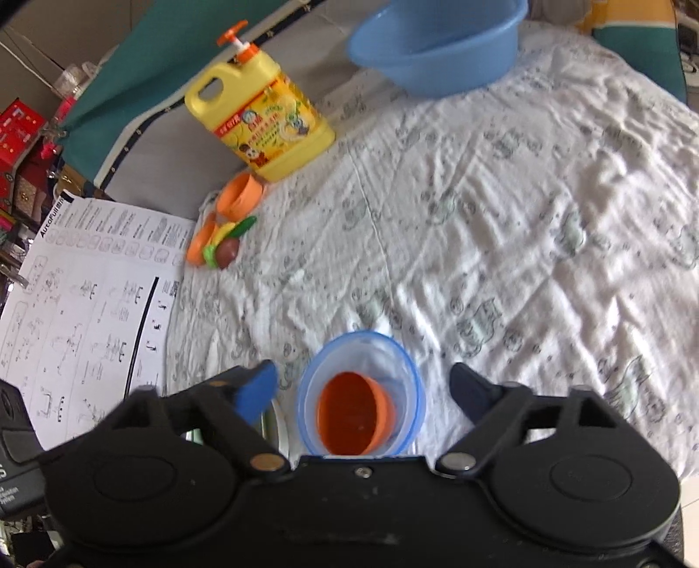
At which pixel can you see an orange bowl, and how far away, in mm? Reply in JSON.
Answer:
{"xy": [354, 415], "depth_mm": 229}

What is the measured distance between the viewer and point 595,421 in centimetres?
6.9

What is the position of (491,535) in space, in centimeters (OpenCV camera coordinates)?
(2.0, 3.8, 3.7)

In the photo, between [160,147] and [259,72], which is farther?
[160,147]

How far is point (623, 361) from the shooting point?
16.1 cm

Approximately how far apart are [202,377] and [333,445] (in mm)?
282

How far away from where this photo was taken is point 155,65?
445 millimetres

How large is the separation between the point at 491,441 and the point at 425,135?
1.271ft

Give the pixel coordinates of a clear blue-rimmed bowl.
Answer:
(406,363)

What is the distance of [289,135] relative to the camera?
0.456 m

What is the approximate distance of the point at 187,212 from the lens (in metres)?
0.762

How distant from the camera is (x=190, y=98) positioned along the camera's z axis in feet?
1.278

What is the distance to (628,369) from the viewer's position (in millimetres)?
156

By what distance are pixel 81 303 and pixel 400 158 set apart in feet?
2.324

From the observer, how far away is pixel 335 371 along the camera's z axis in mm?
245

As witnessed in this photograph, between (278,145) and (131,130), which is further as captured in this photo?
(131,130)

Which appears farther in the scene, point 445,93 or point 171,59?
point 171,59

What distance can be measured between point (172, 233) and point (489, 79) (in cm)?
76.8

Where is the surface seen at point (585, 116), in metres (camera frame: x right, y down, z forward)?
(0.237, -0.183, 0.247)
